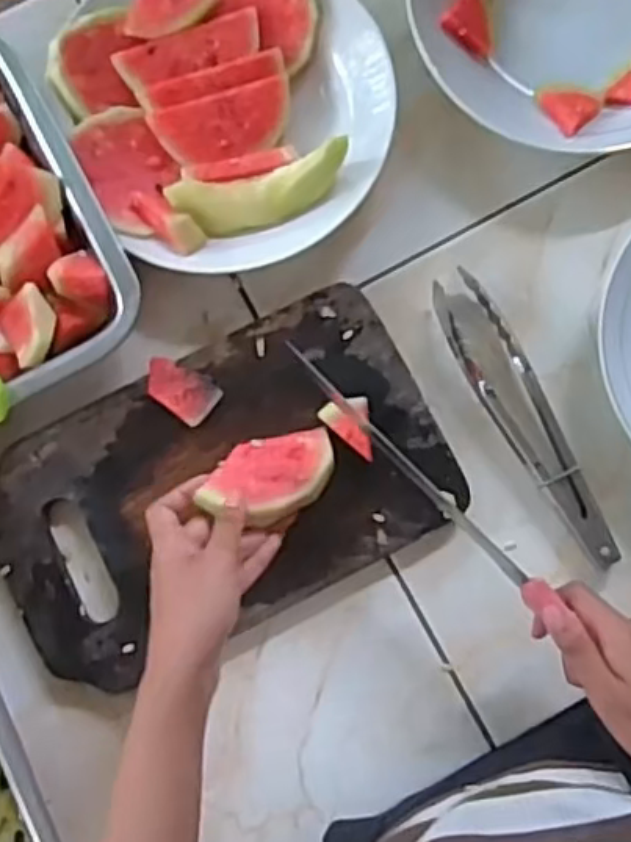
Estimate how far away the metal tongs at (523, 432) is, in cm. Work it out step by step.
Edges: (437, 280), (603, 569)
True span ≈ 21.4 cm
Apparent span = √((603 - 437)² + (569 - 280)²) = 333 px
Focal length ≈ 900 px
Depth = focal length · true span / apparent span = 900 · 21.4 / 333 = 57.8 cm
